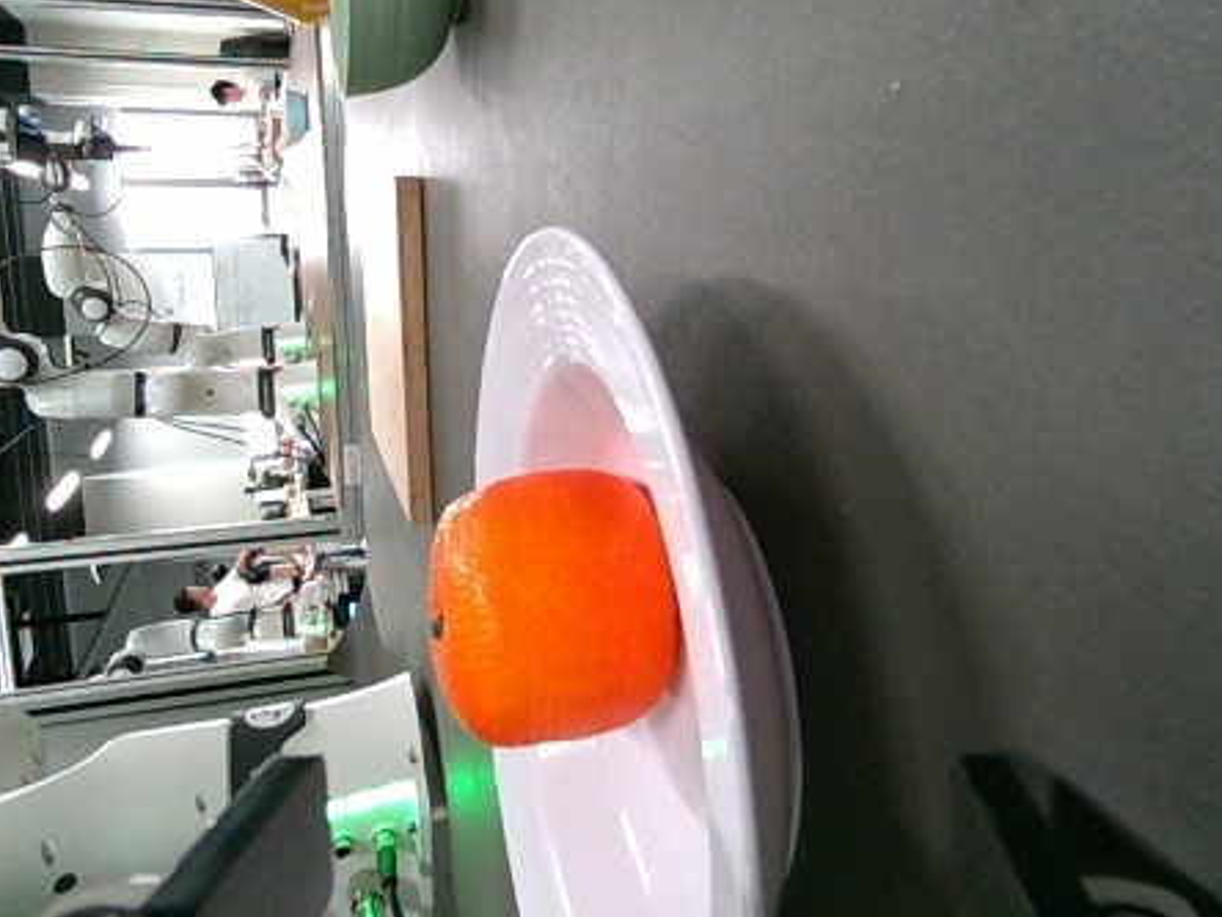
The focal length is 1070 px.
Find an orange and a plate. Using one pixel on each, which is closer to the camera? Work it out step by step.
Orange: pixel (554, 615), depth ~ 24.1 cm
Plate: pixel (653, 830), depth ~ 27.3 cm
Compare the depths: 24.1 < 27.3
Closer to the camera: orange
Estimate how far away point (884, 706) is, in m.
0.18
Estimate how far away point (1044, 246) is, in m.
0.14
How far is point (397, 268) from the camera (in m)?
0.72
